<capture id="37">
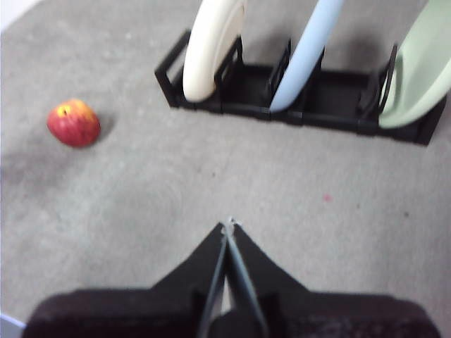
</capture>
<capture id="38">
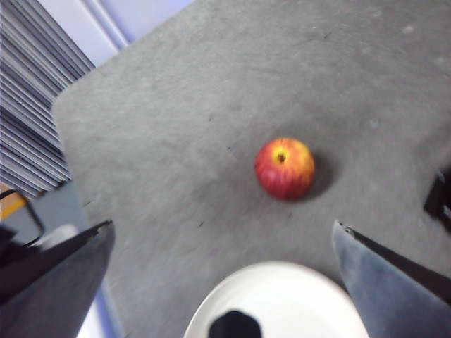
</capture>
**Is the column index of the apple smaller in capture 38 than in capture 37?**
no

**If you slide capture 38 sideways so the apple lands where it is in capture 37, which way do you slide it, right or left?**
left

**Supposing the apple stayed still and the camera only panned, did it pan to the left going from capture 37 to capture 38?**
yes

